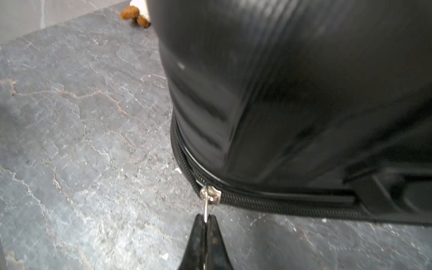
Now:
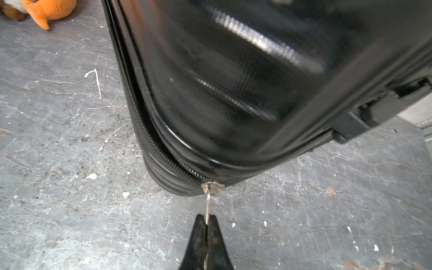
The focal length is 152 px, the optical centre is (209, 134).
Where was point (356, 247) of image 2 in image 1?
out of view
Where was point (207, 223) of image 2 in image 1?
on the gripper
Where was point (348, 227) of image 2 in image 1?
out of view
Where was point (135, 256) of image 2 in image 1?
out of view
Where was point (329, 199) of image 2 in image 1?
out of view
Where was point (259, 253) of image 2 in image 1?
out of view
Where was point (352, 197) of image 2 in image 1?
out of view
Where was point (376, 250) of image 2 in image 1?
out of view
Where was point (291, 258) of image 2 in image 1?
out of view
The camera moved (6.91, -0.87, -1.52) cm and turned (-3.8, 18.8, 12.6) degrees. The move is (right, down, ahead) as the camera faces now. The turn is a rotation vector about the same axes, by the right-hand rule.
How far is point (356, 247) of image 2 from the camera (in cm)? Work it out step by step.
Match in image 1: out of view, so can't triangulate
Depth by eye ~ 24.0 cm
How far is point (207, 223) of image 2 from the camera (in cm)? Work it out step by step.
Match in image 1: it moves with the camera, so can't triangulate
Depth by eye ~ 8.6 cm
